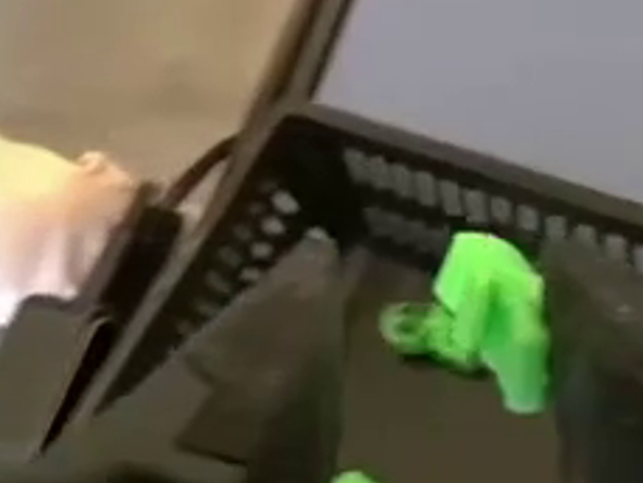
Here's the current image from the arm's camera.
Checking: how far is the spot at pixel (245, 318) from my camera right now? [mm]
82 mm.
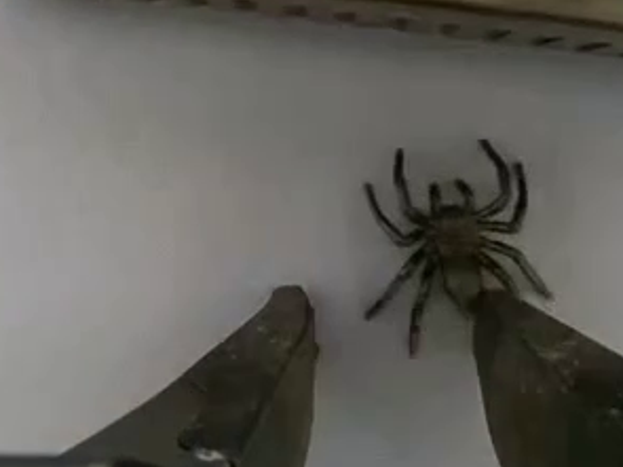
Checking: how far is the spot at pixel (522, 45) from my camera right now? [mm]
100 mm.
